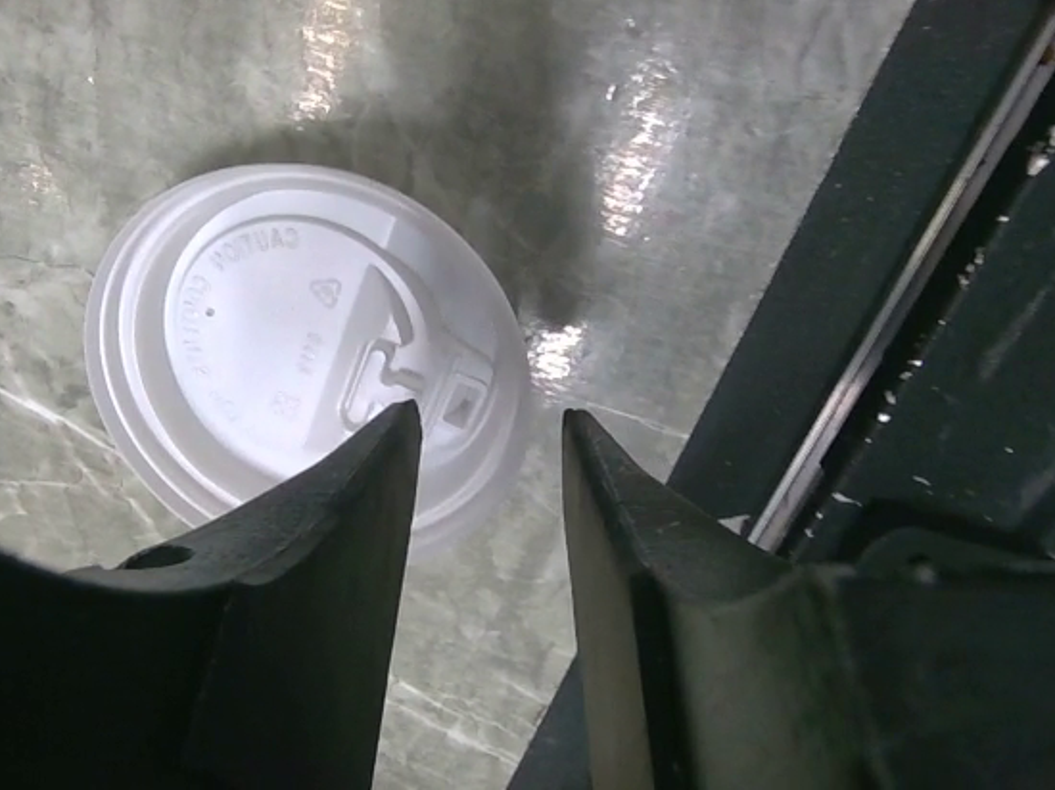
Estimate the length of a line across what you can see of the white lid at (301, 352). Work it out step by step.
True span ≈ 9.6 cm
Opposite edges: (86, 321), (529, 386)
Apparent span = √((529 − 86)² + (386 − 321)²) = 448 px
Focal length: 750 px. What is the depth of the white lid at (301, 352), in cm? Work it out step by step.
Distance = focal length × true span / apparent span = 750 × 9.6 / 448 = 16.1 cm
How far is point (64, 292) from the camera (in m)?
0.16
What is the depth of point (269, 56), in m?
0.14
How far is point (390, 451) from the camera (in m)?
0.12
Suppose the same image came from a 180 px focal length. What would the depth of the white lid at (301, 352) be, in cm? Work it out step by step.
Distance = focal length × true span / apparent span = 180 × 9.6 / 448 = 3.9 cm
